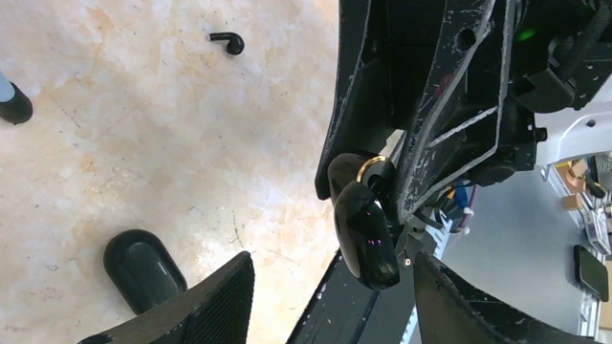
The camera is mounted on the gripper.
- forward gap from fingertips along the approach axis to the earbud at (233, 39): 10.7in
- the earbud at (233, 39) L-R distance from jaws: 3.6in left
